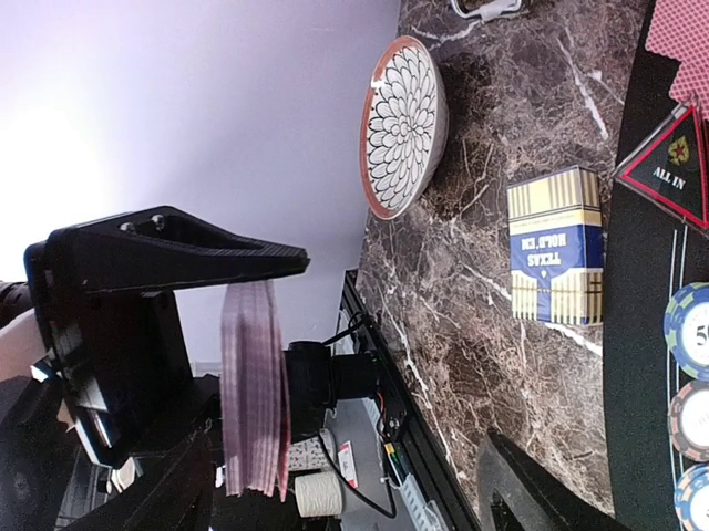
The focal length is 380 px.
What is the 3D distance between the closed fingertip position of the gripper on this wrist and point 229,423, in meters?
0.03

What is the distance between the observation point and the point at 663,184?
13.8 centimetres

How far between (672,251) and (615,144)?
0.07 m

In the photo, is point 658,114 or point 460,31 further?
point 460,31

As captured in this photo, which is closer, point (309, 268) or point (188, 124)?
point (188, 124)

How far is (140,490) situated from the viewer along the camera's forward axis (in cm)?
6.1

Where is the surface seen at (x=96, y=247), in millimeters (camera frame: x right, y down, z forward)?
(-78, -6, 103)

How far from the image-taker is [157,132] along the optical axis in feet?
1.59

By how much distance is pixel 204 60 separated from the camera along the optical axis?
0.46 m

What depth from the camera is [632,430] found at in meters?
0.15

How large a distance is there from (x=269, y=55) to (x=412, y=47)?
0.750ft

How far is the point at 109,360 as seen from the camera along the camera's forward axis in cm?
11.9

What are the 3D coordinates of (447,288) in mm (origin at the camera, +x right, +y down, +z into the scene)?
(99, 21, 357)

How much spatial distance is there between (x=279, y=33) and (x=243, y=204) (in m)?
0.27

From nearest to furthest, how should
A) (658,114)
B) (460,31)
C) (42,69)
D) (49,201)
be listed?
(658,114) → (460,31) → (42,69) → (49,201)

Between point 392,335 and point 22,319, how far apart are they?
0.42 m

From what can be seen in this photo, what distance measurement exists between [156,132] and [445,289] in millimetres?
448

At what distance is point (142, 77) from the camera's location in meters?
0.44

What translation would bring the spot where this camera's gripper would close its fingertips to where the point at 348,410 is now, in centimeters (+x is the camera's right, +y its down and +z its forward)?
(0.7, 21.0, 55.9)

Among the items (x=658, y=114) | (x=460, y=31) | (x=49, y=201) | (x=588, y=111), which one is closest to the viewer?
(x=658, y=114)

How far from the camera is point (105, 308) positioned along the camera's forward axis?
0.391 ft

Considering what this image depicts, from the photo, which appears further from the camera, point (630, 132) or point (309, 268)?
point (309, 268)

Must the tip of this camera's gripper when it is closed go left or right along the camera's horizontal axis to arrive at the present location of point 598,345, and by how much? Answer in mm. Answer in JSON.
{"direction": "right", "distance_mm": 149}

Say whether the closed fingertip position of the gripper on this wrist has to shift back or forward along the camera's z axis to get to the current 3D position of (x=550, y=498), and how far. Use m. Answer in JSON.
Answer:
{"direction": "back", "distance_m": 0.036}

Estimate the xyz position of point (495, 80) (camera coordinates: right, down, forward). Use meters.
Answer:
(0.125, -0.154, 0.271)

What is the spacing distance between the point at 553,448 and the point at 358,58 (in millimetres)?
537

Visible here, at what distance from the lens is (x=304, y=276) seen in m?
0.66
